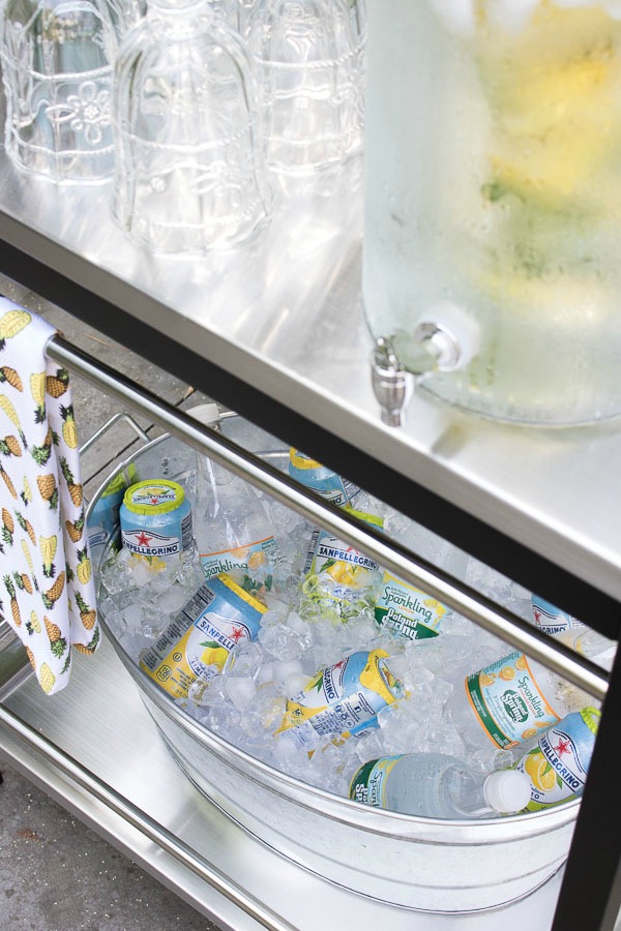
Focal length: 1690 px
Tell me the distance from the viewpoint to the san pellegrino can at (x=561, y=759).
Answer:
I'd say 135 cm.
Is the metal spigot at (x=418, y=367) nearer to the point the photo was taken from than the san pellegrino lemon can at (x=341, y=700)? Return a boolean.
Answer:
true
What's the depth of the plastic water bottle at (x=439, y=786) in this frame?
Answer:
Around 143 cm.
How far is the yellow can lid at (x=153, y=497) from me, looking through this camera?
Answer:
153 cm from the camera.
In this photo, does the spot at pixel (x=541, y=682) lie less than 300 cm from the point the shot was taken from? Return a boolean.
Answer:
true
